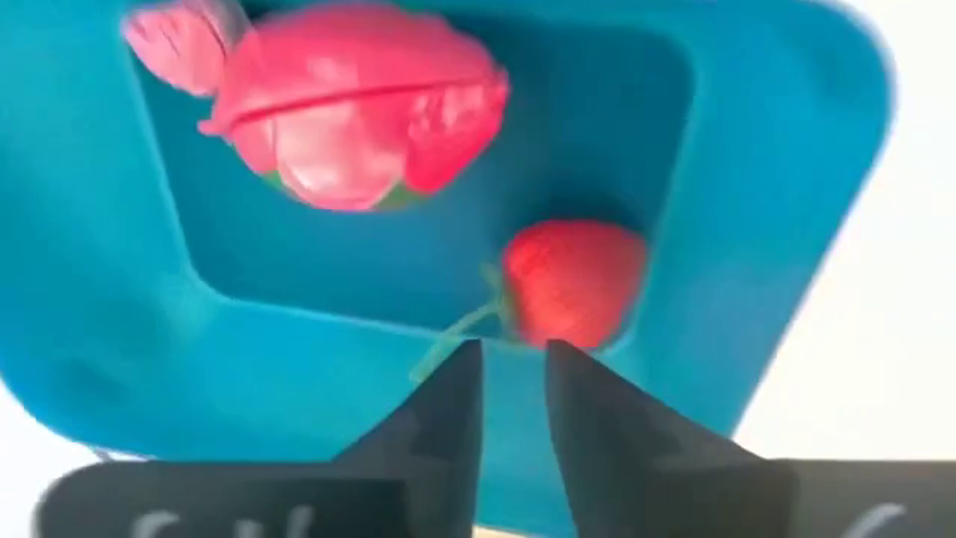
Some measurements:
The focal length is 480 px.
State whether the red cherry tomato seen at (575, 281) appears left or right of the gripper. Right
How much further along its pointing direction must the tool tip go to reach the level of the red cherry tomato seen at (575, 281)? 3 cm
